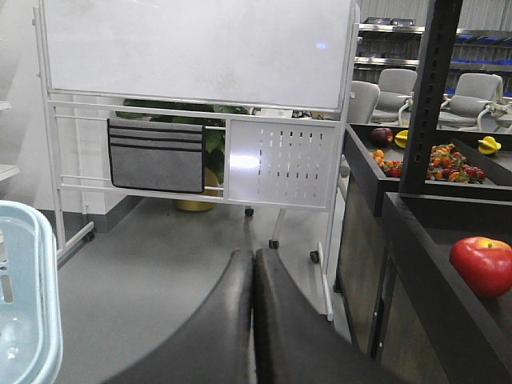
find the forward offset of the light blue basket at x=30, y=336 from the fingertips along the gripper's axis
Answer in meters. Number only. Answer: 0.17
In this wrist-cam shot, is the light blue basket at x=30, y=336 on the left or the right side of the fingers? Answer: left
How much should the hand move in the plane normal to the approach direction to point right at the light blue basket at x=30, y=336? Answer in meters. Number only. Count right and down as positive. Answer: [-0.19, 0.18]
